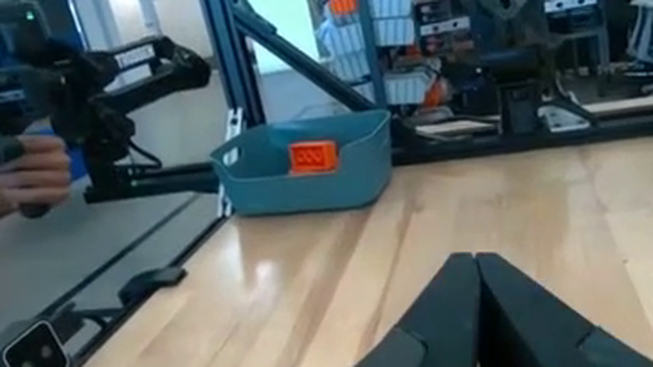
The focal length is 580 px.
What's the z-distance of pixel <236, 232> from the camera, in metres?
0.653 metres
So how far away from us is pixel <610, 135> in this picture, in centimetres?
65.9 centimetres
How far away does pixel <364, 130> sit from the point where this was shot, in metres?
0.725 metres
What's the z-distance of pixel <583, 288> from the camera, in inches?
15.5 inches
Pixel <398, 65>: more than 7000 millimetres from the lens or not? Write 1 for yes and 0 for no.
0
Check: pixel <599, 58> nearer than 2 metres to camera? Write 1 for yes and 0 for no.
0
